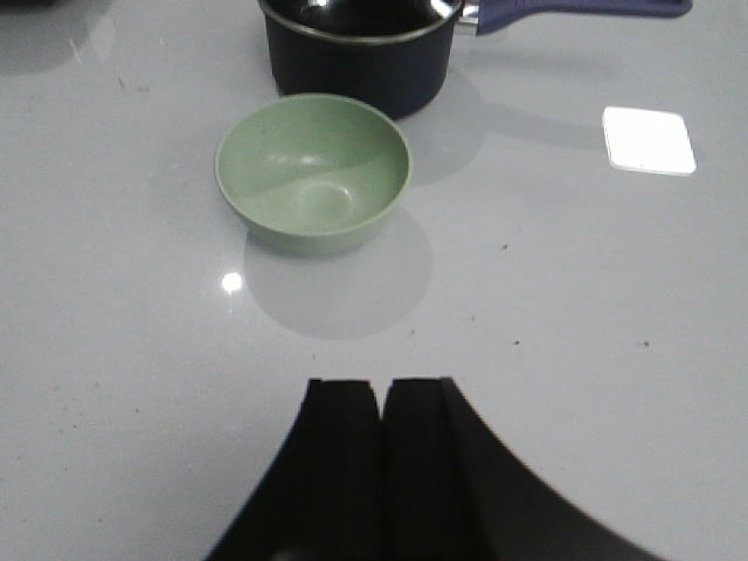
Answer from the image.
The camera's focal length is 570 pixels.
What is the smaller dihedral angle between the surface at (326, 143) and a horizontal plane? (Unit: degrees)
roughly 83°
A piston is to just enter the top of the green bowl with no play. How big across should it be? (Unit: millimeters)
roughly 130mm
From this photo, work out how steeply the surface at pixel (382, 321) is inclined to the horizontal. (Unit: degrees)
roughly 0°
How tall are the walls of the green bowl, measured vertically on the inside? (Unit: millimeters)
roughly 54mm
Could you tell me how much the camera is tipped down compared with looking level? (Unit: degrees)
roughly 57°
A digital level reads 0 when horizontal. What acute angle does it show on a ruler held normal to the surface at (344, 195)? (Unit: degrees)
roughly 89°
